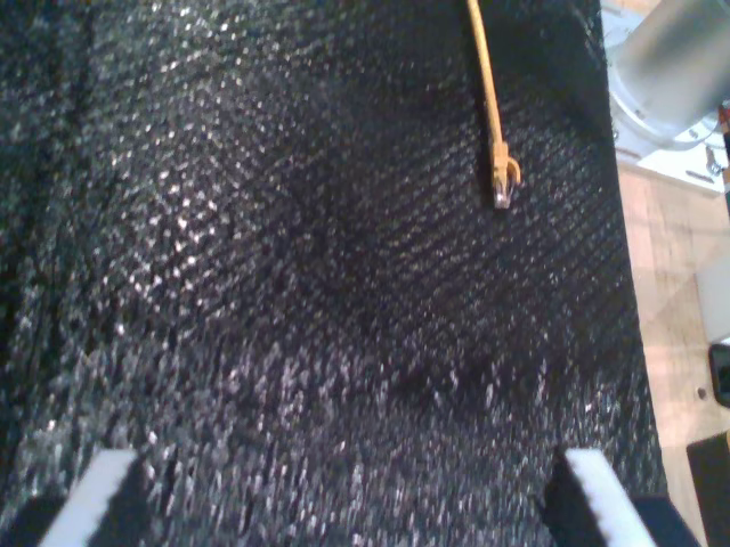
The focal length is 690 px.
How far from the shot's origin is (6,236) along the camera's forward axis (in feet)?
0.959

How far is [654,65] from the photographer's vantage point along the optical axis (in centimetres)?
57.1

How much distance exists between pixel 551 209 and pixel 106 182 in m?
0.249

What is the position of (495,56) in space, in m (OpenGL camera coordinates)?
(0.085, 0.146, -0.459)

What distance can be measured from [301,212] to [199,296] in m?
0.071

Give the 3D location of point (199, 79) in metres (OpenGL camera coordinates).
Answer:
(-0.088, 0.105, -0.369)

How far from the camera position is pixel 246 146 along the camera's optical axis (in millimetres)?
359

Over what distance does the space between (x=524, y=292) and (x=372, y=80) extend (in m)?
0.153

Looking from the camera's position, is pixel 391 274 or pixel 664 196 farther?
pixel 664 196

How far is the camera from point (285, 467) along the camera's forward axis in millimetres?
281

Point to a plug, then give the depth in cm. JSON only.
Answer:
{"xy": [501, 184], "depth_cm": 40.4}

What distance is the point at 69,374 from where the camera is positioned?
0.906ft

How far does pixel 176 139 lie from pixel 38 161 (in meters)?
0.064

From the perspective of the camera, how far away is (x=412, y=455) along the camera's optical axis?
302 millimetres

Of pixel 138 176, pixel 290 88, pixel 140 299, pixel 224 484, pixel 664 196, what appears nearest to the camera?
pixel 224 484

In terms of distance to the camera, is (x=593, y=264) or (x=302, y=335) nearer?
(x=302, y=335)

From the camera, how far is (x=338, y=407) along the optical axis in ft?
0.990

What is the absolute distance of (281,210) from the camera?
345 millimetres
